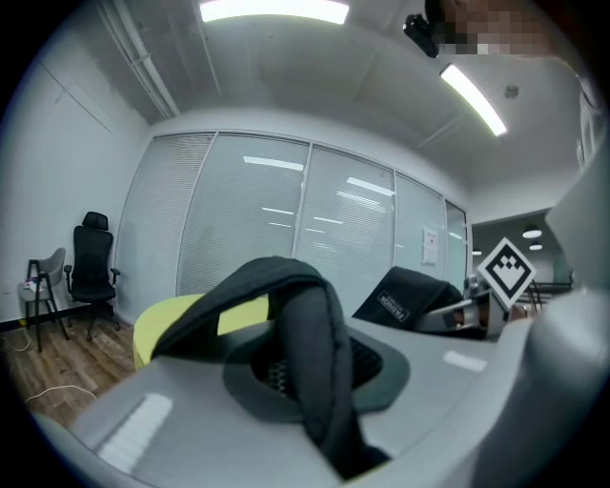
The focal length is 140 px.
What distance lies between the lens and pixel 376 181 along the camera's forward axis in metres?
1.591

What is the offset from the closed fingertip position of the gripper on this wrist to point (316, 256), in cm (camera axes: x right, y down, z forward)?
(8.9, 7.3, 125.7)

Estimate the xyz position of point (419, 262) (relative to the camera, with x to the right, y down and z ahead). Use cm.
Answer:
(147.4, 24.7, 158.6)

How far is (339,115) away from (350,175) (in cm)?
102.3

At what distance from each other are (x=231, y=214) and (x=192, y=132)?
133.8 cm

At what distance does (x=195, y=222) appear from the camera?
1.190 metres

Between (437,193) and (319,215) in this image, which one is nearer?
(319,215)

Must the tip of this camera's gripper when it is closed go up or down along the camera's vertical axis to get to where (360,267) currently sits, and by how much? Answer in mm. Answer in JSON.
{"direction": "down", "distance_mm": 194}

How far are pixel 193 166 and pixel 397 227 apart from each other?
246.1 cm

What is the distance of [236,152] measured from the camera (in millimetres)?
1332

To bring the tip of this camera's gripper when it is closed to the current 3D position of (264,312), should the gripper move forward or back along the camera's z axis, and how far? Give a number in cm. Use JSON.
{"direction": "forward", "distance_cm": 78.2}

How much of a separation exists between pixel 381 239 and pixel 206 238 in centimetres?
182.0

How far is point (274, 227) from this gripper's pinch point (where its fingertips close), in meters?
1.274

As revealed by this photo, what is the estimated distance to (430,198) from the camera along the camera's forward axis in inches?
68.87

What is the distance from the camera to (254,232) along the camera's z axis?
129.0cm

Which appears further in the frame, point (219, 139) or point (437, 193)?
point (437, 193)

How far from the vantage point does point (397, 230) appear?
156.3 centimetres

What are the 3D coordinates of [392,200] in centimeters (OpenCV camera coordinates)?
(106.5, -53.8, 160.1)

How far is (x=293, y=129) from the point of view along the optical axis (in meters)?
1.466

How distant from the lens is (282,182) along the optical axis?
1385mm

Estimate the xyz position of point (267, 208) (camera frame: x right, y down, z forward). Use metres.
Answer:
(-0.379, -0.342, 1.334)

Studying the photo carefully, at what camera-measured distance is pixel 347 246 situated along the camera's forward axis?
1.432 m

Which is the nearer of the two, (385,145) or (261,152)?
(261,152)

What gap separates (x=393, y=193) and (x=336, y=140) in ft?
3.206

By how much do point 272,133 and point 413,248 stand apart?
2.206 meters
